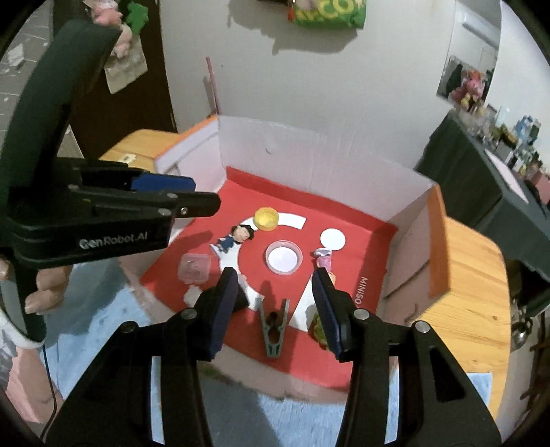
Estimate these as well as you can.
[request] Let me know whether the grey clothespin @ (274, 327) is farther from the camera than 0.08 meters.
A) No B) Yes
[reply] B)
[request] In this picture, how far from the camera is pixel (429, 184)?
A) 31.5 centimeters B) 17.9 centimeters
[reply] B)
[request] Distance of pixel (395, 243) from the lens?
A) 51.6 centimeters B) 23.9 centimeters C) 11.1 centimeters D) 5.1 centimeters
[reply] B)
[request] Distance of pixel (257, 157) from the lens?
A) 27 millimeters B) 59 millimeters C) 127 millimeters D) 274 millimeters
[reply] D)
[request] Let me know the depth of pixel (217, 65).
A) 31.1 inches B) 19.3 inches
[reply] A)
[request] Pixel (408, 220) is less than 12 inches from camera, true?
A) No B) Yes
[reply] B)
